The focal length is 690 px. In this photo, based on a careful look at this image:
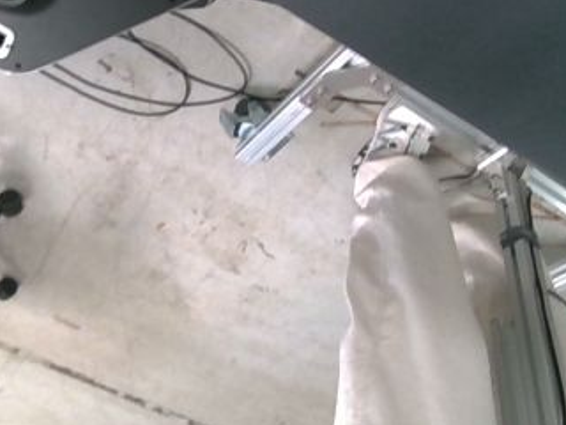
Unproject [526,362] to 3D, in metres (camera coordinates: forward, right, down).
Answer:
(0.982, 0.322, 0.198)

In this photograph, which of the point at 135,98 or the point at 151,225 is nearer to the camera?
the point at 135,98

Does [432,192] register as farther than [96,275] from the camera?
No

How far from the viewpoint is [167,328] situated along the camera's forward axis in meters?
2.228

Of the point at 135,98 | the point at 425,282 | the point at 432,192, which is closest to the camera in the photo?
the point at 425,282

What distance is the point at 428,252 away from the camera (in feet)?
3.891

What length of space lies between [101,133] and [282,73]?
47.7cm

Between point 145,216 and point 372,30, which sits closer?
point 372,30

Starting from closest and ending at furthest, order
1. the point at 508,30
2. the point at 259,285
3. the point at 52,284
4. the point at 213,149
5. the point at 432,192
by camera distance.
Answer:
the point at 508,30 → the point at 432,192 → the point at 213,149 → the point at 259,285 → the point at 52,284

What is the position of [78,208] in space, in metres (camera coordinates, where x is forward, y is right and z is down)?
(1.804, -0.552, -0.010)

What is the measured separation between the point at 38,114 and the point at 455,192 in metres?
0.951

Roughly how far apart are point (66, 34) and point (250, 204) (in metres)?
0.855

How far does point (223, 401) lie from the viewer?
258.0 centimetres

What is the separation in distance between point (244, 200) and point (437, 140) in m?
0.514

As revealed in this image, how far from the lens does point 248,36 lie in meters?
1.330

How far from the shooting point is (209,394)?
8.386 ft

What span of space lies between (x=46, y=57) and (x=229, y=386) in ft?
5.810

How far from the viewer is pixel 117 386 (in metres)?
2.606

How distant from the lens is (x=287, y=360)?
229.8 centimetres

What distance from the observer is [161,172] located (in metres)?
1.659

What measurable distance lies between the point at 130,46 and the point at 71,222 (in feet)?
2.180

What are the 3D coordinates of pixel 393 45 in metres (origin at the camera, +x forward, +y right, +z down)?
(0.208, 0.033, -0.051)

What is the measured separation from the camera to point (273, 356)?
2290mm
